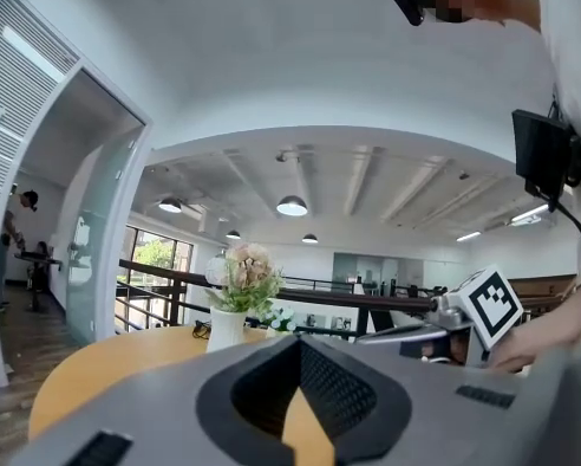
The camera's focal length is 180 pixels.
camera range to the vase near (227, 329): 0.29 metres
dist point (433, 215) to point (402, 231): 1.26 metres
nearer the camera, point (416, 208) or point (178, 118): point (178, 118)
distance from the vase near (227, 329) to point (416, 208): 5.76 metres
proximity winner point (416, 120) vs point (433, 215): point (416, 120)
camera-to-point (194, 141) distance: 1.35 metres
